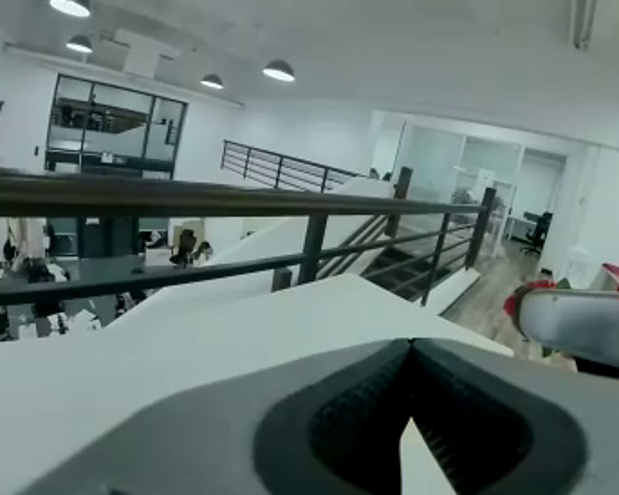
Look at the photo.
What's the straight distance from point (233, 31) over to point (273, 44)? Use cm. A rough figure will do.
88
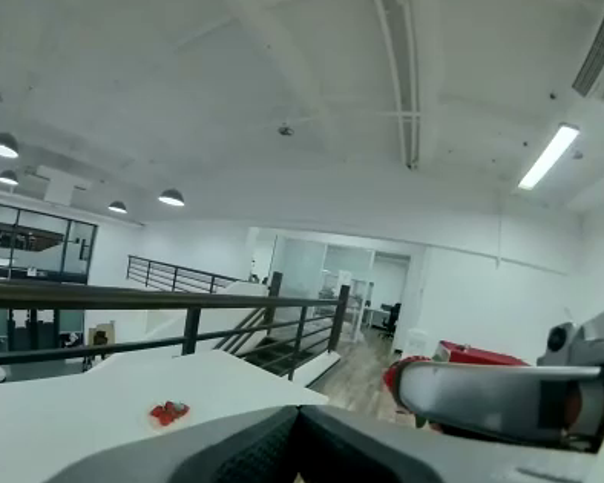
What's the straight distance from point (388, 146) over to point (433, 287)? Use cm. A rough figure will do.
236
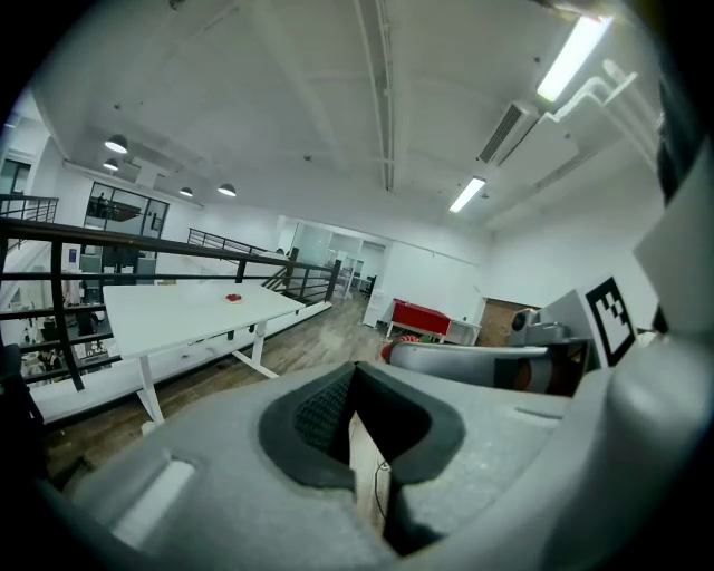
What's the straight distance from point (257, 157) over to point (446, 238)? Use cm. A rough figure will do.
570
